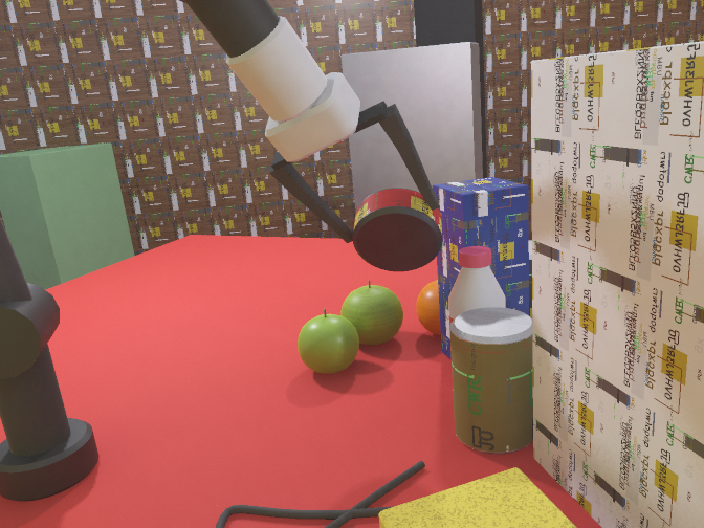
how far is the point at (299, 327) from the can at (397, 231) in real life
In cm, please. A rough figure will do. That's roughly 33 cm.
I need to know which is nearer the camera, the point at (471, 483) or the can at (397, 231). the point at (471, 483)
How far is the point at (545, 409) from where the picture was taken in cm? A rough figure will do. Roughly 46 cm from the viewpoint.
Estimate the distance between the camera and the point at (299, 327). In cm, please. A rough figure will do. Somewhere near 83 cm.
How far back from the lens is the point at (429, 504) in cm? A rough figure will do. The depth is 40 cm.
